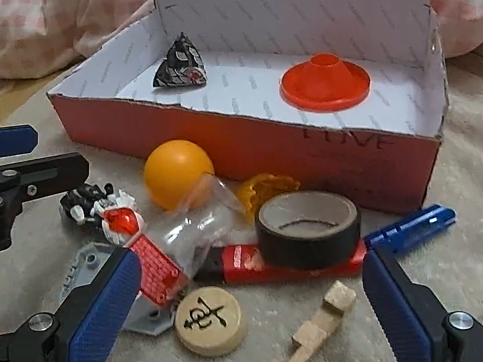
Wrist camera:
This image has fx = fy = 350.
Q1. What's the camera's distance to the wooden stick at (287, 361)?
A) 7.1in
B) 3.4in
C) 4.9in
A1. C) 4.9in

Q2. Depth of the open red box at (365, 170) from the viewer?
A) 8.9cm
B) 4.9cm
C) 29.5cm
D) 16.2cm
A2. D) 16.2cm

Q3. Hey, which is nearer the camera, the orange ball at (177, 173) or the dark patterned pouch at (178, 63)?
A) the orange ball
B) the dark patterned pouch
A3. A) the orange ball

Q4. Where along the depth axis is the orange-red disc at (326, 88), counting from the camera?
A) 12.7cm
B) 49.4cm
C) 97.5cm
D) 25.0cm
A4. D) 25.0cm

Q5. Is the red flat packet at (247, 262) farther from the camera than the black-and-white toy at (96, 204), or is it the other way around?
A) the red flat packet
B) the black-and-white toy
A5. B) the black-and-white toy

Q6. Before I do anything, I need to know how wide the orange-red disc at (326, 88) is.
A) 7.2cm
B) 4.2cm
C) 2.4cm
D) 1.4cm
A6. A) 7.2cm

